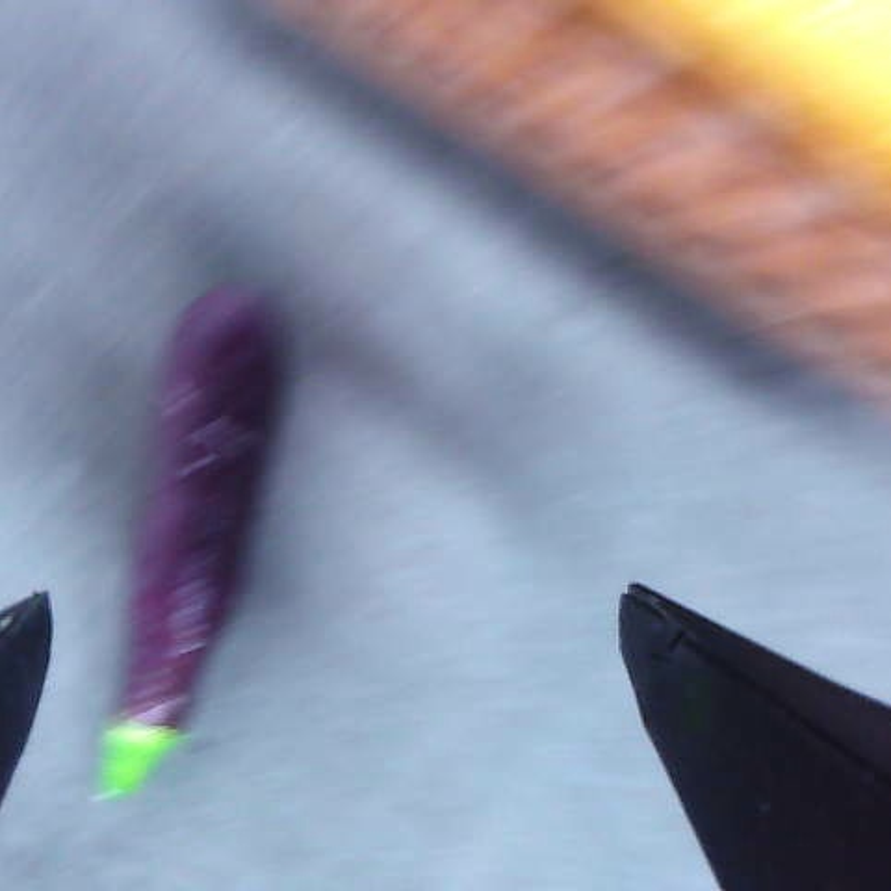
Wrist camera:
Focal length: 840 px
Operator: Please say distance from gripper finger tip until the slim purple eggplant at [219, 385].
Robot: About 16.3 cm straight-line.
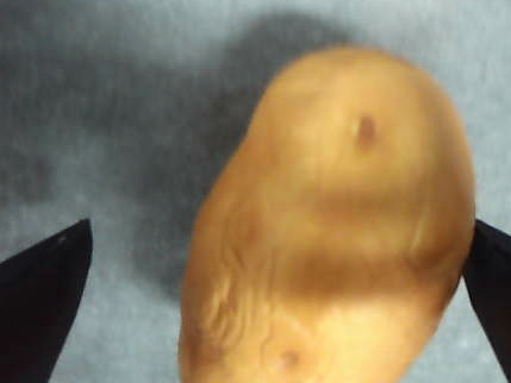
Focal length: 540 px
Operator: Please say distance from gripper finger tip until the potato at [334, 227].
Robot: About 3.3 cm straight-line.
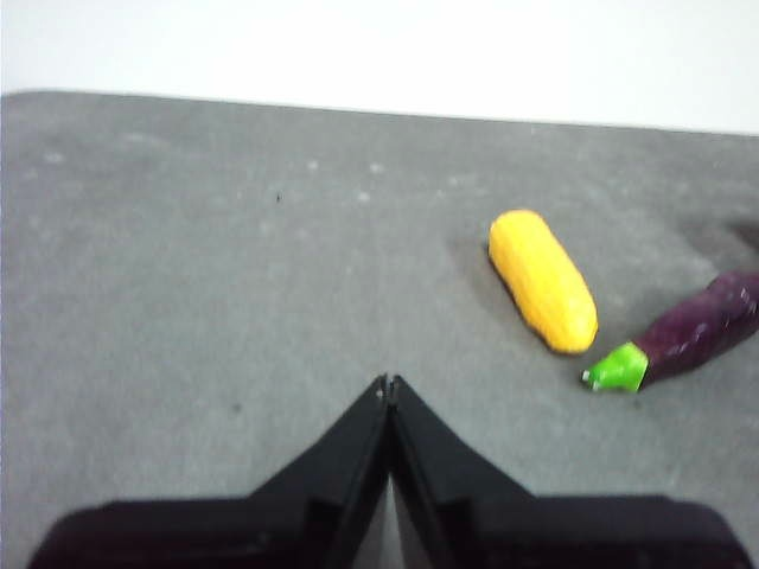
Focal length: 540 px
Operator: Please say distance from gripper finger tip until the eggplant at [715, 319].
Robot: About 27.6 cm straight-line.
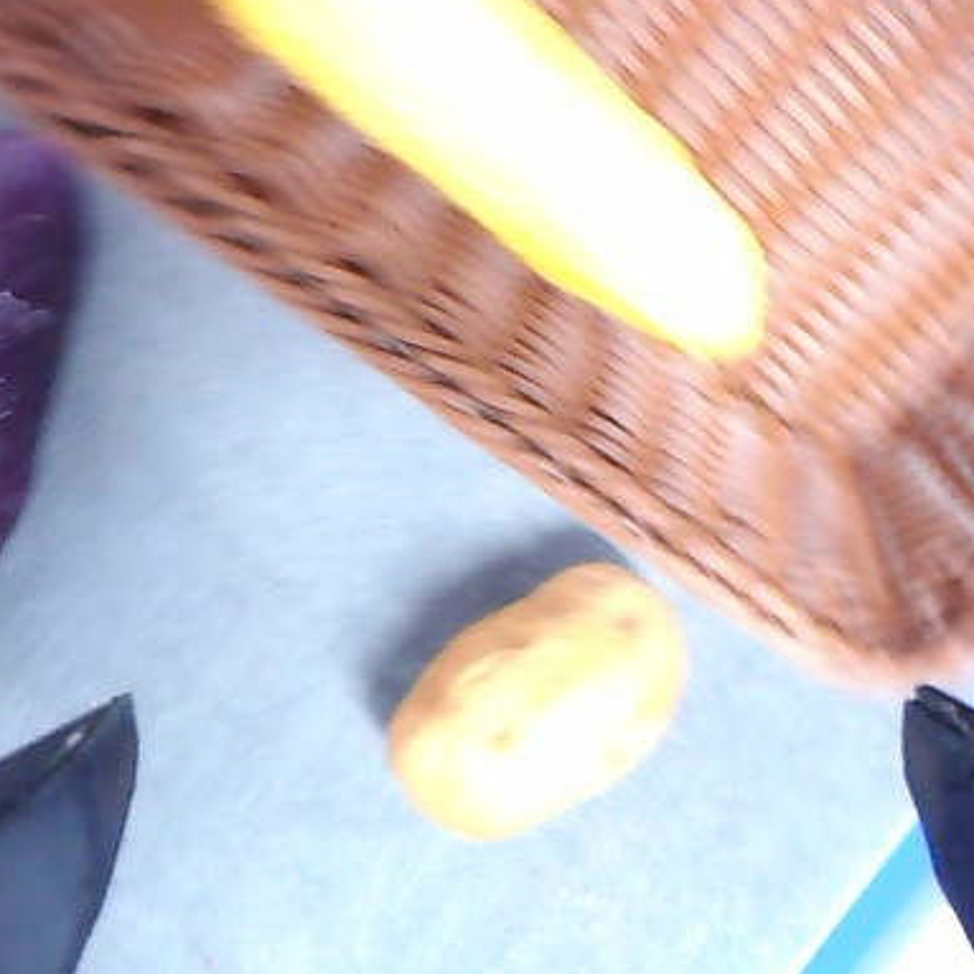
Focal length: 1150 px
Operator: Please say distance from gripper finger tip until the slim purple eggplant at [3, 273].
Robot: About 25.7 cm straight-line.
